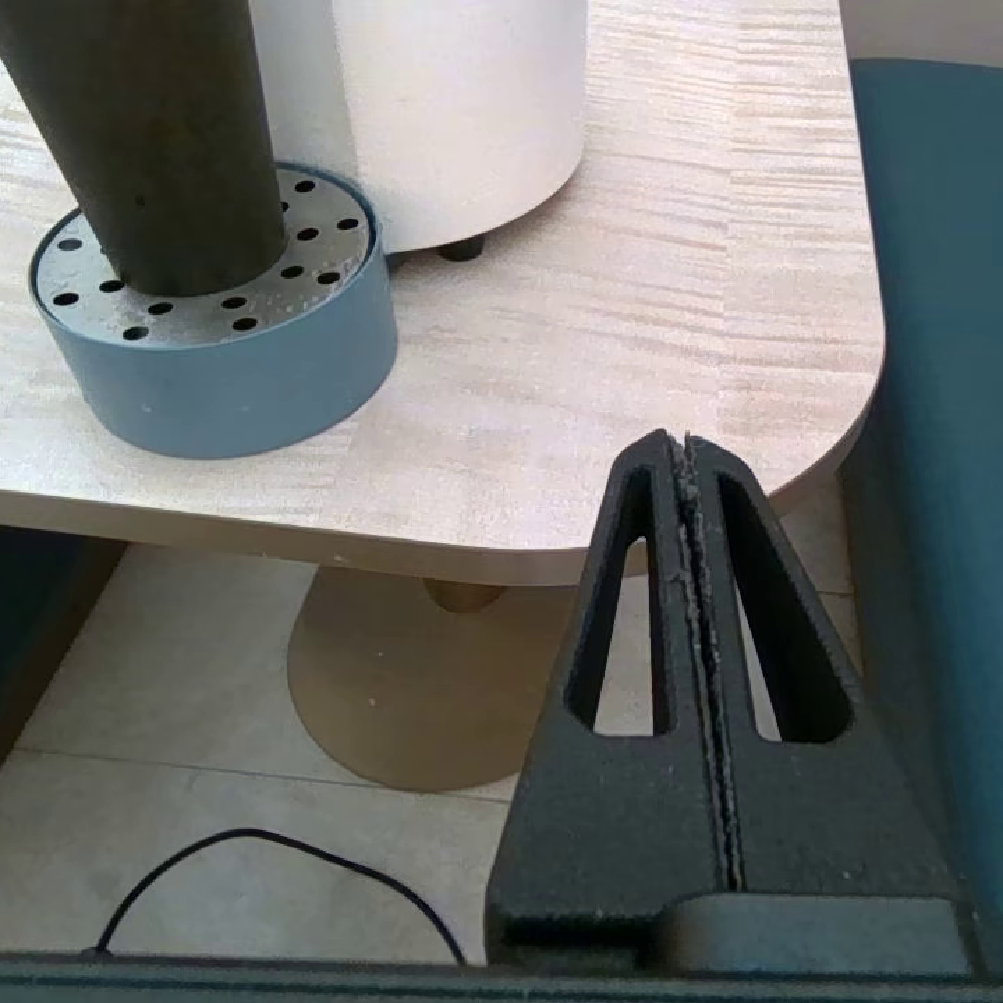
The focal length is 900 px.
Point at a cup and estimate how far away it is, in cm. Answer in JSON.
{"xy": [145, 140], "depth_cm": 26.3}
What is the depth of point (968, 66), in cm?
127.6
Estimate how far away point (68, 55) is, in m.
0.240
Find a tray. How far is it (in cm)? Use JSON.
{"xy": [234, 368], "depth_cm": 29.5}
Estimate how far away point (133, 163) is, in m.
0.267
